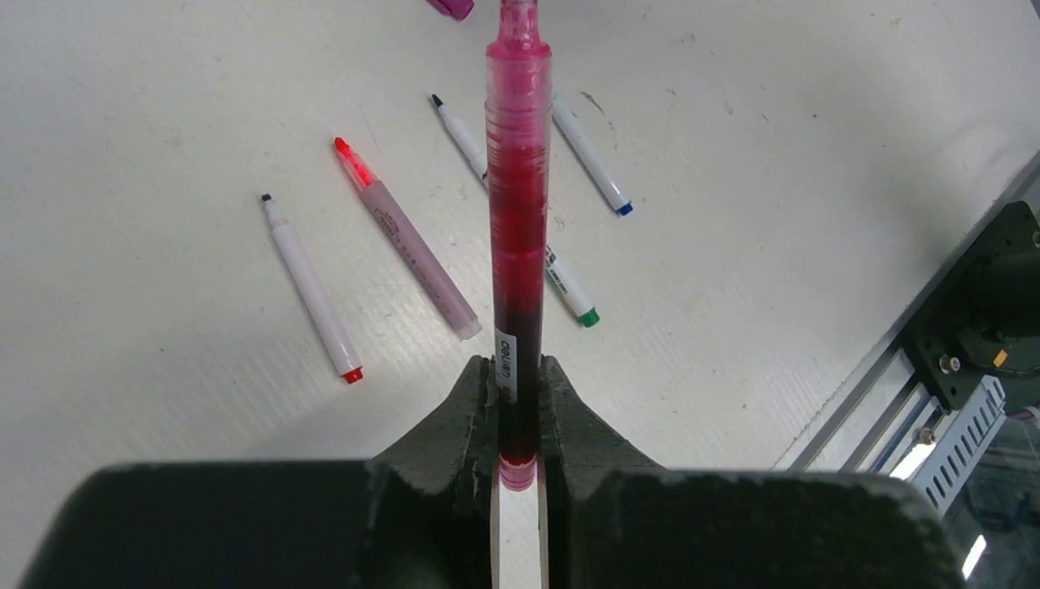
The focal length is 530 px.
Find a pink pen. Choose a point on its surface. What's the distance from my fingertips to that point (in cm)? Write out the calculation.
Where the fingertips would meet: pixel (521, 365), depth ≈ 14.9 cm
Pink pen: pixel (377, 199), depth ≈ 23.3 cm
Ahead = object depth − fingertip depth = 23.3 − 14.9 = 8.4 cm
Right of the fingertips ≈ -6.4 cm
Down from the fingertips ≈ -6.2 cm
Total distance = √(ahead² + right² + down²) = √(8.4² + (-6.4)² + (-6.2)²) = 12.2 cm
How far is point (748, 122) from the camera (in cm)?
33.4
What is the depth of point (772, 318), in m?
0.324
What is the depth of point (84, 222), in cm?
19.9
